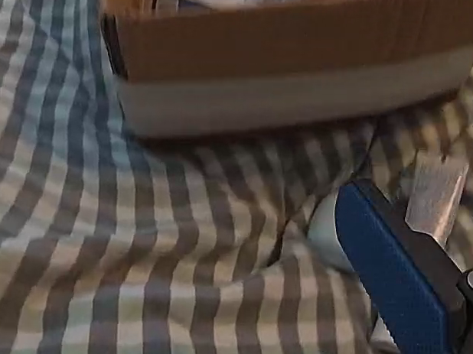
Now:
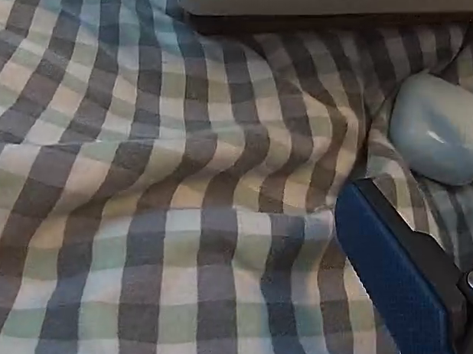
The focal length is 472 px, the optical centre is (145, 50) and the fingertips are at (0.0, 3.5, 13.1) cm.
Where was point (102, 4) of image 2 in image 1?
[69, 132]
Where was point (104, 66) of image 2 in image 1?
[72, 183]
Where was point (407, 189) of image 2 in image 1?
[311, 266]
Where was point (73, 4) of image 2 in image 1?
[47, 133]
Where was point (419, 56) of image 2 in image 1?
[334, 153]
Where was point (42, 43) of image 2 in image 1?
[24, 166]
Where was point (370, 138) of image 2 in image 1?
[287, 226]
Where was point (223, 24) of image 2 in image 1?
[166, 144]
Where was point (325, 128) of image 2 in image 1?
[245, 223]
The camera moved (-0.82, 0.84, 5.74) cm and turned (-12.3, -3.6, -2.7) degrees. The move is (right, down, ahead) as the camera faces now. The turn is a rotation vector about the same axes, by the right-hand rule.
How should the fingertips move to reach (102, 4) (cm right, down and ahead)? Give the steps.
Same point in image 1: (69, 132)
Lens distortion: too large to triangulate
Depth by eye ≈ 20.7 cm
Right of the camera = (x − centre x) × depth ÷ focal length = (102 − 145) × 20.7 ÷ 472 = -1.9 cm
Down from the camera = (y − centre y) × depth ÷ focal length = (4 − 50) × 20.7 ÷ 472 = -2.0 cm
From the fingertips = (right, down, depth) − fingertips = (-1.9, -2.0, 20.7) − (0.0, 3.5, 13.1) = (-1.9, -5.5, 7.6) cm
Would closing now pinch that exact spot? no
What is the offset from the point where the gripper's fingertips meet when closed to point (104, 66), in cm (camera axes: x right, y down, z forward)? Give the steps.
Same point in image 1: (72, 183)
Lens distortion: small
Corrected for the turn = (72, 183) rotated by (12.3, 3.6, 2.7) degrees = (101, 75)
Parallax in y = 75 − 66 = 9 px, too small to triangulate
Depth by eye ≈ 18.0 cm
Right of the camera = (x − centre x) × depth ÷ focal length = (104 − 145) × 18.0 ÷ 472 = -1.6 cm
Down from the camera = (y − centre y) × depth ÷ focal length = (66 − 50) × 18.0 ÷ 472 = 0.6 cm
From the fingertips = (right, down, depth) − fingertips = (-1.6, 0.6, 18.0) − (0.0, 3.5, 13.1) = (-1.6, -2.9, 4.9) cm
Would closing now pinch that exact spot? no
